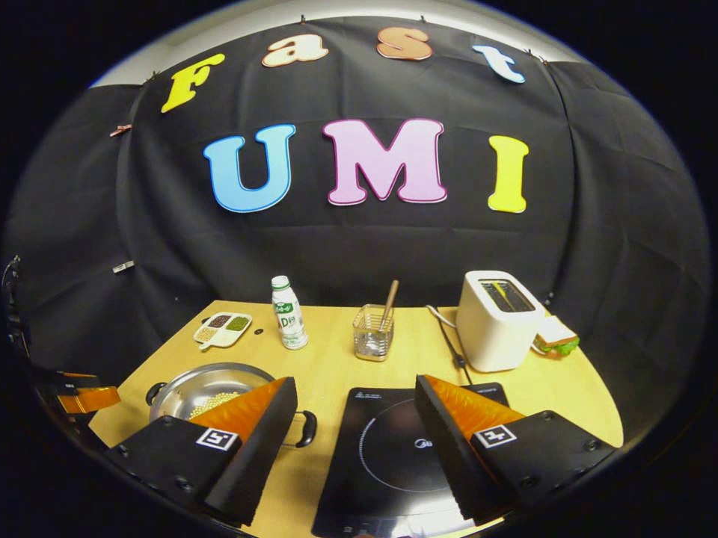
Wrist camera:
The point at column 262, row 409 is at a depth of 9.5 centimeters.
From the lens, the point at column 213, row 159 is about 63.8 centimeters away.
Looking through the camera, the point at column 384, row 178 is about 71.3 centimeters away.
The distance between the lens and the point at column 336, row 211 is 76.4 centimeters.
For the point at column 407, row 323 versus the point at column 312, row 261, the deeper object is the point at column 312, row 261.
